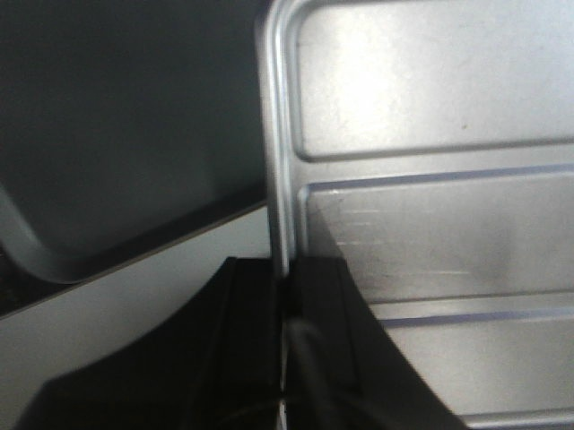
Prompt: Tell me whether point 444,311 is closer to the camera than point 134,212.
Options: No | Yes
Response: Yes

Prompt: Verify: point 500,193 has smaller depth from the camera than point 125,374.
Options: Yes | No
Response: No

Prompt: Estimate the camera's range to point 312,122.
Options: 109 millimetres | 406 millimetres | 262 millimetres | 169 millimetres
Response: 109 millimetres

Prompt: Is point 447,211 or point 141,38 the nearer one?
Options: point 447,211 | point 141,38
Response: point 447,211

